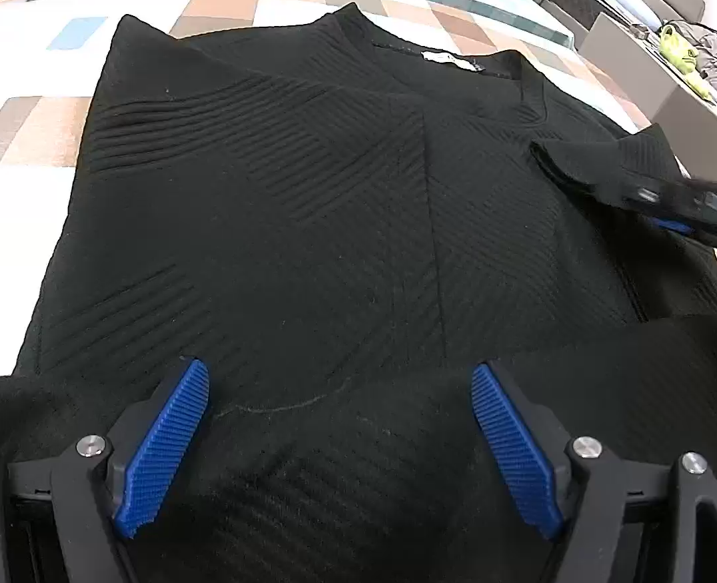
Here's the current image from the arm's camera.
Compute the norm of the vector from the point at (140, 71) to the point at (208, 173). (Unit: mm) Reply in plain English. Just about 88 mm.
Camera distance of the point at (232, 222)? (Unit: mm) Reply in plain English. Somewhere near 169 mm.
How much farther from the viewer is the point at (208, 173) than the point at (525, 487)? (Unit: mm) Reply in plain English. Depth difference is 101 mm.
camera to the point at (37, 397) distance pls
(Unit: mm) Reply in plain English. That's 98 mm.
How much farther into the scene does the point at (140, 71) lie than the point at (571, 403)? (Unit: mm) Reply in plain English. It's 35 mm deeper.
